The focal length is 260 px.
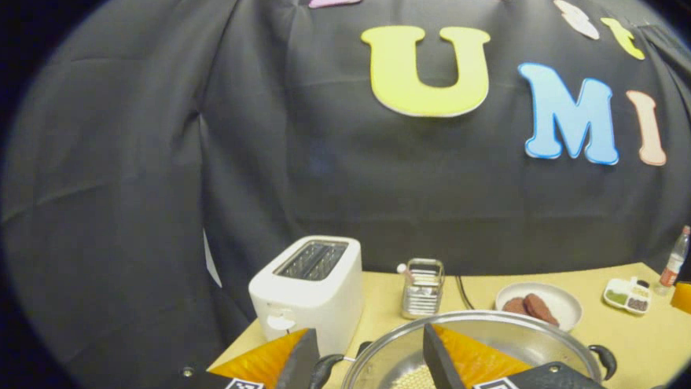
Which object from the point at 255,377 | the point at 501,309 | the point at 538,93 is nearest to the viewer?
the point at 255,377

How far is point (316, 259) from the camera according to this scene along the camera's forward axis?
0.41 metres

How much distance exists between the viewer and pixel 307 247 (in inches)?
18.44

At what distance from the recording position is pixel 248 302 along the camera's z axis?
0.74 meters

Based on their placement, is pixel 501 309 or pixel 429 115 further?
pixel 429 115

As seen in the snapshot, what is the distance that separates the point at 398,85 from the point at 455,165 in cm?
28.0

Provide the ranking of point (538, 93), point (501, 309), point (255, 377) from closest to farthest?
point (255, 377), point (501, 309), point (538, 93)

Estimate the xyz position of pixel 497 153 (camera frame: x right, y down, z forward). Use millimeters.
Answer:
(391, -128, 563)

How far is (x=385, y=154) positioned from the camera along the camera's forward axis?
62.9 cm

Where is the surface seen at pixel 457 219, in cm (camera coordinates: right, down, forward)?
(29.5, 7.4, 61.8)

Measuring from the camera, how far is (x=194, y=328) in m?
0.54

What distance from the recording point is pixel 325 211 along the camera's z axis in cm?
69.3

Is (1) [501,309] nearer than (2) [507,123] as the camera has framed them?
Yes

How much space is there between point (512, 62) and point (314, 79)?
561mm

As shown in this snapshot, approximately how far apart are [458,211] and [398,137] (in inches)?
10.64

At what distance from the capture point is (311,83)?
63.5 centimetres

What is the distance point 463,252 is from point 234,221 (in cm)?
67.3

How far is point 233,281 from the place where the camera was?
737mm

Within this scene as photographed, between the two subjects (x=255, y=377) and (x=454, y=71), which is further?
(x=454, y=71)

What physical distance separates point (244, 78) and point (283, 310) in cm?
73.2

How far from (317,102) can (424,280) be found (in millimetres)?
564

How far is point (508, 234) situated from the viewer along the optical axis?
58.6 cm

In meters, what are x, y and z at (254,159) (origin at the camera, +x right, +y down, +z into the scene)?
(-0.270, -0.117, 0.702)
